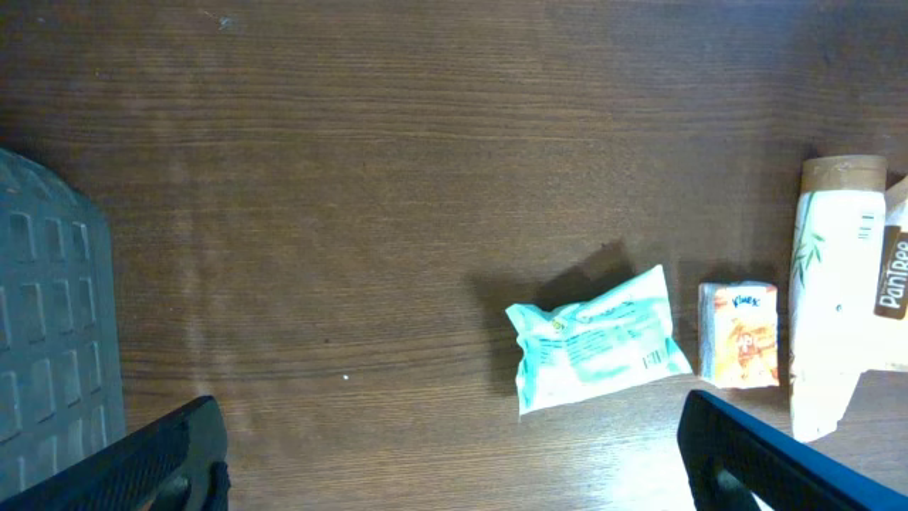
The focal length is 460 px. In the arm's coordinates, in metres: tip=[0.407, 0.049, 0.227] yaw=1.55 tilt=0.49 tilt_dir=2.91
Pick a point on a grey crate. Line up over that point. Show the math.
Grey crate: at (61, 385)
Spot straight below the gripper: (415, 309)
Error right in the picture ≈ -0.181 m
Error up in the picture ≈ -0.032 m
Picture right, in the arm's axes = (cos(yaw), sin(yaw)) = (cos(1.55), sin(1.55)) = (0.021, 1.000)
Picture up, in the arm's axes = (-sin(yaw), cos(yaw)) = (-1.000, 0.021)
Move = error right × picture right + error up × picture up = -0.181 × (0.021, 1.000) + (-0.032) × (-1.000, 0.021) = (0.028, -0.182) m
Goal = tip + move = (0.407, 0.049) + (0.028, -0.182) = (0.435, -0.133) m
Distance to move = √(0.028² + (-0.182)²) = 0.184 m
Lined up before moving (within 0.02 m)? 0.184 ≥ 0.02, so no
